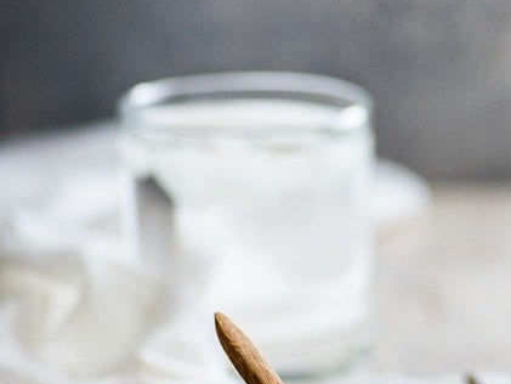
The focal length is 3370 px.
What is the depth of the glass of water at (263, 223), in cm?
116.7
